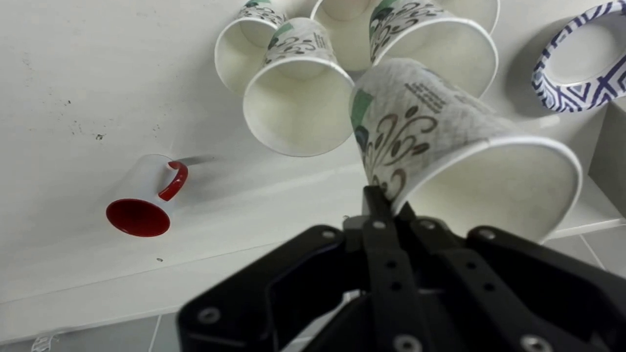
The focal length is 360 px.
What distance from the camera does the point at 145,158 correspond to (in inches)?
22.58

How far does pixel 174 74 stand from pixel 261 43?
12.8cm

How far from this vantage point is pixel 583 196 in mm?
626

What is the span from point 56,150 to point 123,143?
112 mm

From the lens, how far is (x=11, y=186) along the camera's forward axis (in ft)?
2.053

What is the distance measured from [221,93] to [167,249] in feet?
1.362

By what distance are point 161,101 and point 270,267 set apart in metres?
0.476

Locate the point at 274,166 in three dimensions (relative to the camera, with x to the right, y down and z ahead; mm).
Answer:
(-70, -19, 607)

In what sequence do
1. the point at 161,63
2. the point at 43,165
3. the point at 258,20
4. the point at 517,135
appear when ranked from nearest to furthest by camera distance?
1. the point at 517,135
2. the point at 258,20
3. the point at 161,63
4. the point at 43,165

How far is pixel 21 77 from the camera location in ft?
1.594

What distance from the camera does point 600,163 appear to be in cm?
60.4

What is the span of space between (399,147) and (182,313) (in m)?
0.103

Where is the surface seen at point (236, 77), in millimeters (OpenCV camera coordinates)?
(-86, -109, 390)

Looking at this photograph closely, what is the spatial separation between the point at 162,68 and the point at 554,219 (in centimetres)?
47.4

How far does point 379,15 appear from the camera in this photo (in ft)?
0.948

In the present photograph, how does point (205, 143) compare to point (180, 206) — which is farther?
point (180, 206)

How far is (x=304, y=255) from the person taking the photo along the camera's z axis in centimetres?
11.0

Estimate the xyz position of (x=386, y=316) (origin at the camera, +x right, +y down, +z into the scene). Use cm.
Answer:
(1.5, 3.0, 7.7)

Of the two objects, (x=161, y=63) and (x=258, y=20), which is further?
(x=161, y=63)

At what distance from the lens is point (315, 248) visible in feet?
0.375

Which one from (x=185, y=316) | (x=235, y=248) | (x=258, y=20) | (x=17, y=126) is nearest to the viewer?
(x=185, y=316)

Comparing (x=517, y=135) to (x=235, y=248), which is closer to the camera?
(x=517, y=135)

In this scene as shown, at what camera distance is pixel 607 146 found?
22.77 inches
